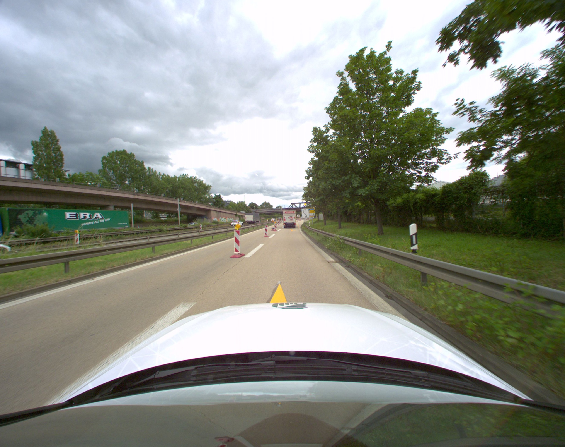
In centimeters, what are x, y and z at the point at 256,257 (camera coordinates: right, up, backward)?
(-136, -157, -954)

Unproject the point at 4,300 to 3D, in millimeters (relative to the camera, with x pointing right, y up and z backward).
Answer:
(-5882, -1615, -4403)

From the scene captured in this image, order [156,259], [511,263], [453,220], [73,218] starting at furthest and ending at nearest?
[73,218] > [453,220] > [156,259] > [511,263]

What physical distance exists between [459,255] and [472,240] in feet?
11.4

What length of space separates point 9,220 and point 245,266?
30.0 metres

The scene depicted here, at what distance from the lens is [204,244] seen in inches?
588

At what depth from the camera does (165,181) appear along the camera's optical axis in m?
72.0

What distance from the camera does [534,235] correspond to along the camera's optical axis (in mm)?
8849

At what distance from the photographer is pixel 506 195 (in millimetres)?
9918

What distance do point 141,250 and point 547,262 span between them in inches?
597

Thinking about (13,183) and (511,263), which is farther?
(13,183)

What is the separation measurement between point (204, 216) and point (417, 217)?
66917 millimetres

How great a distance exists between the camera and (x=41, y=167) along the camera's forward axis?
4361 centimetres

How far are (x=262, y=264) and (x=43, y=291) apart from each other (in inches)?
224

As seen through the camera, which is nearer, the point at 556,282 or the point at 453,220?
the point at 556,282

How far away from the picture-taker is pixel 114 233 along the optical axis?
82.2ft

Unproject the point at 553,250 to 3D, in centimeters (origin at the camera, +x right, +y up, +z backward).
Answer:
(825, -86, -653)

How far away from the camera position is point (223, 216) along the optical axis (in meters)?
79.8

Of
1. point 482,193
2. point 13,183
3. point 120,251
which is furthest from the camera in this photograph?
point 13,183

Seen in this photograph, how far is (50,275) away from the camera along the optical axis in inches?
234

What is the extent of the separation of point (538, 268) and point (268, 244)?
12611 millimetres

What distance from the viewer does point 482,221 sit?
11445mm
